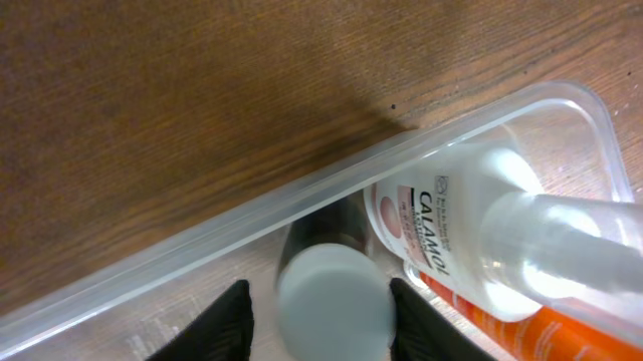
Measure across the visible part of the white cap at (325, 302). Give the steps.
Actual size ≈ 3.0 cm
Opposite edges: (277, 302), (393, 302)
Size in the image = 393 − 277 = 116 px
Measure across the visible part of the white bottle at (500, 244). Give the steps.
Actual size ≈ 4.8 cm
Opposite edges: (465, 298), (540, 186)
Size in the image = √((540 − 465)² + (298 − 186)²) = 135 px
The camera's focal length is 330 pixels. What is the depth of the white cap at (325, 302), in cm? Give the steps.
Depth = focal length × actual size ÷ size in the image = 330 × 3.0 ÷ 116 = 8.5 cm
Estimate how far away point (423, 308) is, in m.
0.074
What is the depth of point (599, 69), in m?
0.219
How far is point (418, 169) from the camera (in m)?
0.130
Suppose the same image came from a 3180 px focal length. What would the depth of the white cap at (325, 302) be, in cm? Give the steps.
Depth = focal length × actual size ÷ size in the image = 3180 × 3.0 ÷ 116 = 82.2 cm
